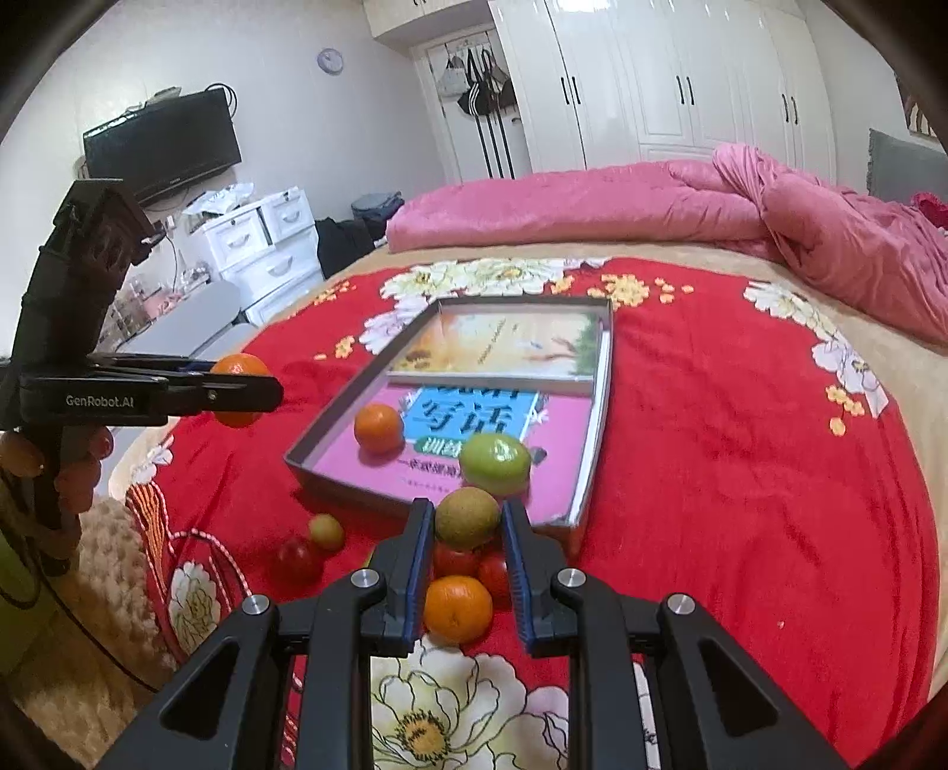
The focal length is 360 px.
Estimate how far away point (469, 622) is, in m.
0.167
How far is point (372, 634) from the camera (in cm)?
6.5
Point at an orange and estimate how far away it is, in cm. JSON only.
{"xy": [459, 608], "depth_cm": 17.0}
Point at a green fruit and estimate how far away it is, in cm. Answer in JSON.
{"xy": [468, 514], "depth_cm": 11.4}
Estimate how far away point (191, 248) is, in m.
1.061
